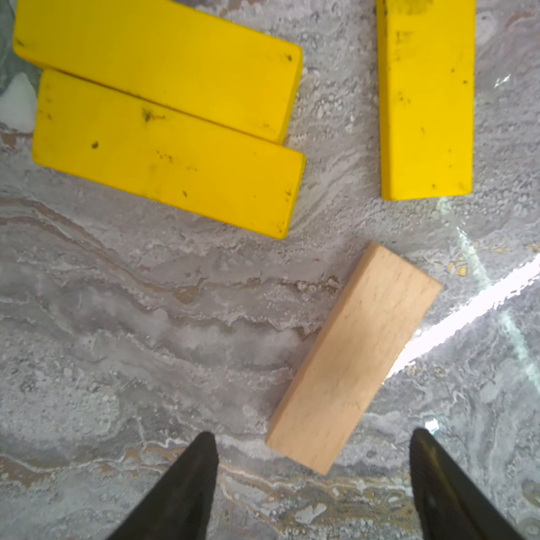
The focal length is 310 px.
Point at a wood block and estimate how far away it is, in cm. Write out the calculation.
Pixel: (353, 355)
Opposite edges: (288, 457), (408, 262)
Size in pixels = √((408 − 288)² + (457 − 262)²) = 229 px
True size ≈ 9.0 cm
Distance = focal length × true size / size in pixels = 310 × 9.0 / 229 = 12.2 cm
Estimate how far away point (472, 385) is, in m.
0.14
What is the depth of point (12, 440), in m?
0.14
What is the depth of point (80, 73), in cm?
10.3
